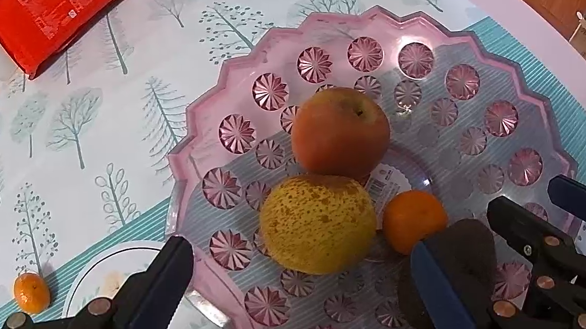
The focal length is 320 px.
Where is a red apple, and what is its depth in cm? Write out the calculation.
Position in the image: (342, 130)
Edge pixels: (293, 124), (389, 141)
Apparent size = sqrt((389 - 293)^2 + (141 - 124)^2) = 97 px
Actual size: about 6.7 cm
Depth = focal length * actual size / apparent size = 320 * 6.7 / 97 = 22.1 cm
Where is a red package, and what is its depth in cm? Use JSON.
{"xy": [47, 0], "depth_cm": 32.4}
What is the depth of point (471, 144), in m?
0.233
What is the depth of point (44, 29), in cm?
34.1
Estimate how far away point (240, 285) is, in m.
0.181
